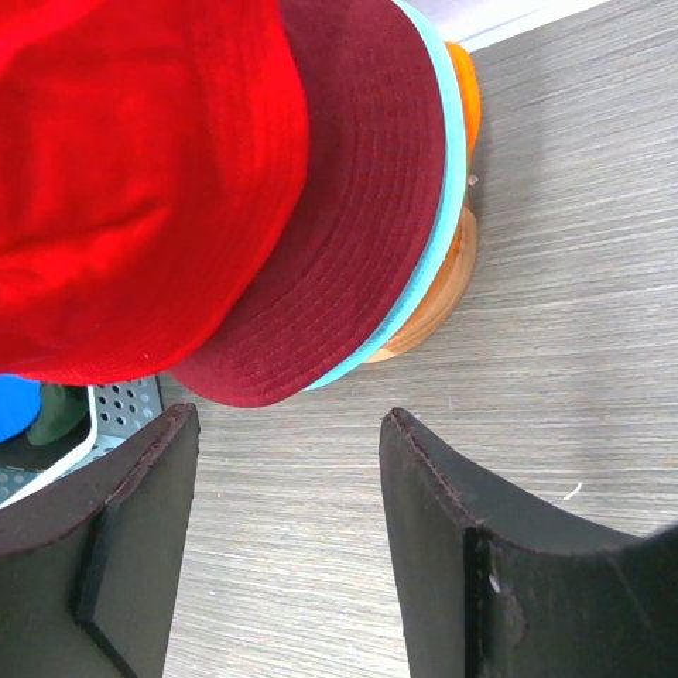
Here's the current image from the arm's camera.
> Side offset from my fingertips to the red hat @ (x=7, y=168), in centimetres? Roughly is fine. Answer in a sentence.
The horizontal offset in the image from the tool tip to the red hat @ (x=7, y=168) is 7 centimetres to the left.
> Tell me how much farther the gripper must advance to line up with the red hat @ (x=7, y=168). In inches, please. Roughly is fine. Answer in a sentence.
For the fingertips to be even with the red hat @ (x=7, y=168), the arm must advance 2 inches.
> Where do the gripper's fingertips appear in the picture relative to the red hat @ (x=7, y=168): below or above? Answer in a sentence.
In the picture, the gripper's fingertips are below the red hat @ (x=7, y=168).
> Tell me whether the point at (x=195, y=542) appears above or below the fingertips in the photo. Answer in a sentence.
In the photo, the point at (x=195, y=542) is below the fingertips.
